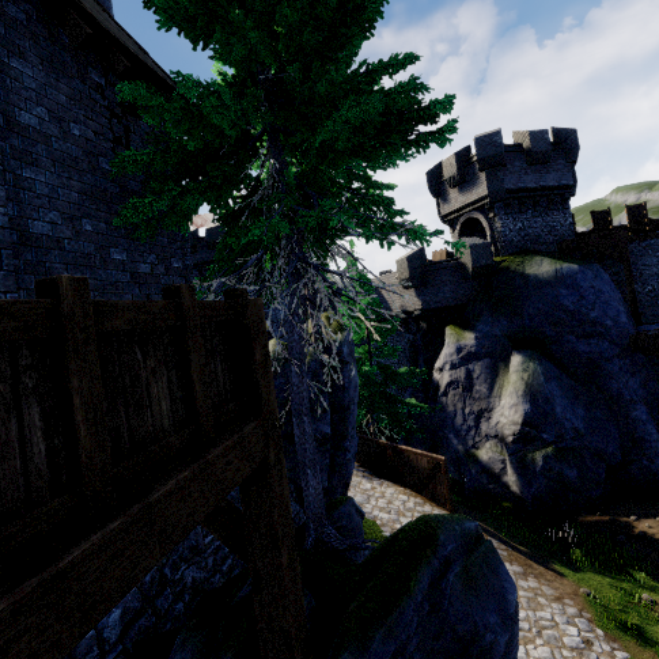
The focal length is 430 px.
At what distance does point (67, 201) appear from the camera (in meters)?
6.04

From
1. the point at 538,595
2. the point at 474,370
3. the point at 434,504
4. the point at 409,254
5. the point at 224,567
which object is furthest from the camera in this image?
the point at 409,254

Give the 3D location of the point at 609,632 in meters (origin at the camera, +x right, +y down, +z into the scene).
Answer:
(6.86, 7.43, 11.64)

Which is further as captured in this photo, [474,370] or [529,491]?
[474,370]

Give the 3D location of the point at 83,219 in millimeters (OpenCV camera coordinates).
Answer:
(-3745, -1678, 6319)

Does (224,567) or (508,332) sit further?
(508,332)

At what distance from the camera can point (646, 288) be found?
26.7m

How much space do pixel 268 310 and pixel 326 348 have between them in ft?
83.2

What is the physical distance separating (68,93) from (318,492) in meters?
7.08

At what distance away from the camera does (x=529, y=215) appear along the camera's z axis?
82.6 feet

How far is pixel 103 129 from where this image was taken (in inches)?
275

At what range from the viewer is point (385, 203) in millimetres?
8098

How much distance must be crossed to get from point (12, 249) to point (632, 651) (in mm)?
15165

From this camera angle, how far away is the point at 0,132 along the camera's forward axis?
16.7 feet

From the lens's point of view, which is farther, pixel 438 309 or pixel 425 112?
pixel 438 309

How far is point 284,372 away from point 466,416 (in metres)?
13.6

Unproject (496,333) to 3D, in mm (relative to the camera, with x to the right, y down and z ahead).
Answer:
(8172, 146, 21947)

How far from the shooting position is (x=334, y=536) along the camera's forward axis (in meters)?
6.24

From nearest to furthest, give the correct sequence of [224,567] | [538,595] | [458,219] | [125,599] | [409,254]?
[125,599], [224,567], [538,595], [409,254], [458,219]

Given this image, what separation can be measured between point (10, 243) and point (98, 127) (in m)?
3.30

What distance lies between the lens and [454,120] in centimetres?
566

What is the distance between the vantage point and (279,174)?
267 inches

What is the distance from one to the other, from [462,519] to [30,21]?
9.03m
